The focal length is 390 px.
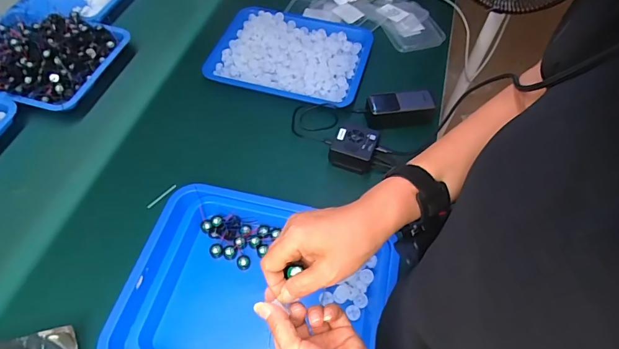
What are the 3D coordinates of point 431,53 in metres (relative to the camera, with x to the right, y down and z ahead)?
(0.288, -0.283, 0.906)

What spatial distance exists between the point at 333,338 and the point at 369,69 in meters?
0.633

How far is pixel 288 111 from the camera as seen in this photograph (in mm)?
845

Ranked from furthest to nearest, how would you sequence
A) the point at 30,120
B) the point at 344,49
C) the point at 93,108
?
1. the point at 344,49
2. the point at 93,108
3. the point at 30,120

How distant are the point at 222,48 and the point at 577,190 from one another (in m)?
0.773

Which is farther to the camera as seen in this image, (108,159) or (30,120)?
(108,159)

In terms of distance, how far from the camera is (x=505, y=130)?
30.8 cm

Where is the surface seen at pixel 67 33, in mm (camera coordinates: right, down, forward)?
(-486, -284, 776)

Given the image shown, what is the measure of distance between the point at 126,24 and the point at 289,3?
389 millimetres

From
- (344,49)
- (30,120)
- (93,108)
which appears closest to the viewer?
(30,120)

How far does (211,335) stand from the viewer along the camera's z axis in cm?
55.2

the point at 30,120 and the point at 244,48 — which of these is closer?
the point at 30,120

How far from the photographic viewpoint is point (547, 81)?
0.301 metres

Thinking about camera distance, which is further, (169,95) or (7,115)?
(169,95)

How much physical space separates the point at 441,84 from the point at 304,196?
1.327 ft

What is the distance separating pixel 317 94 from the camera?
0.795 m

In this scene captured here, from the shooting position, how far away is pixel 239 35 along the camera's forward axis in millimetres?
855

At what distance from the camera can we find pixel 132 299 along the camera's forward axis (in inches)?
22.28

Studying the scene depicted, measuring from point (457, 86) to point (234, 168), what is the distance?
27.92 inches

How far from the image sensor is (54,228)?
766 mm

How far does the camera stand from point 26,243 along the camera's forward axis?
0.738m

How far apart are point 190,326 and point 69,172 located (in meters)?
0.430

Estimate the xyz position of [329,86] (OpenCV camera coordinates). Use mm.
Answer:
(42, -185, 807)
